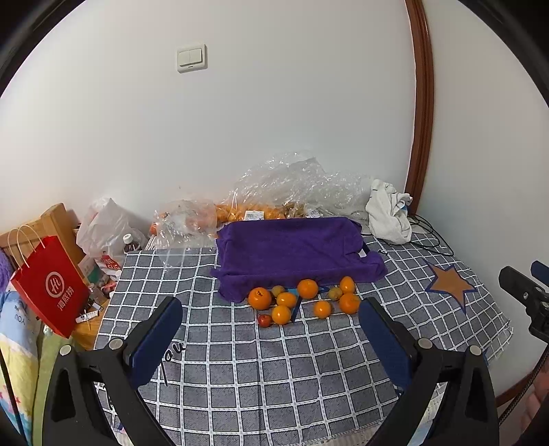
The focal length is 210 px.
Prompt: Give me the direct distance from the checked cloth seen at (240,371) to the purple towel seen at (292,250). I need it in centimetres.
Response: Around 30.9 centimeters

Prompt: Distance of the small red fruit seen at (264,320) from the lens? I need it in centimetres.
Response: Around 33.9 centimeters

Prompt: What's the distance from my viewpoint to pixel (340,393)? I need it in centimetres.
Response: Around 23.7 centimeters

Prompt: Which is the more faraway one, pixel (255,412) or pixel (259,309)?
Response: Pixel (259,309)

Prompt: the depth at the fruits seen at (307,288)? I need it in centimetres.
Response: Around 38.7 centimeters

